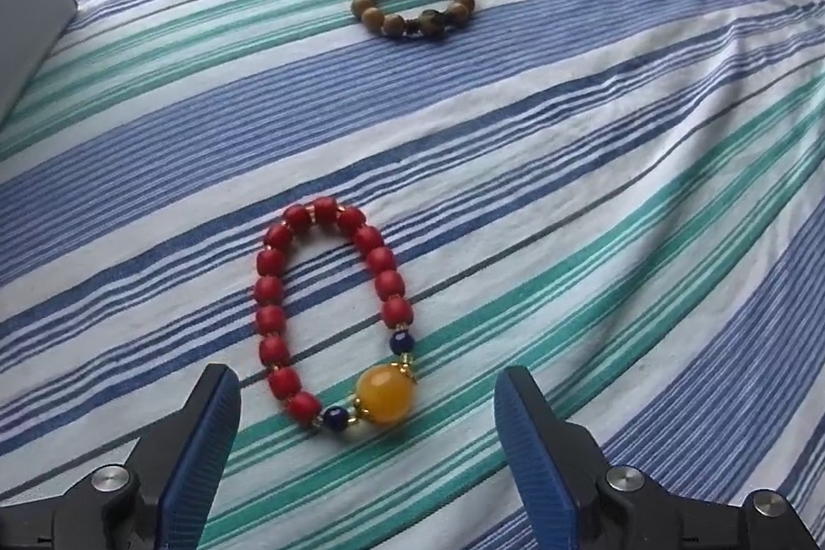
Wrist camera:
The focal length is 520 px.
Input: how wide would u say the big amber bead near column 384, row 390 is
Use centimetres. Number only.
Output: 1.6
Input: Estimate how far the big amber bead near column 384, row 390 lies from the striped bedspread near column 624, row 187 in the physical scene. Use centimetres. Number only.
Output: 13.8
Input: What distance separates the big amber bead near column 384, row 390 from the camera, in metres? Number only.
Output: 0.144
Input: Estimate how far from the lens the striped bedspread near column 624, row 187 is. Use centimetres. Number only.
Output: 20.4
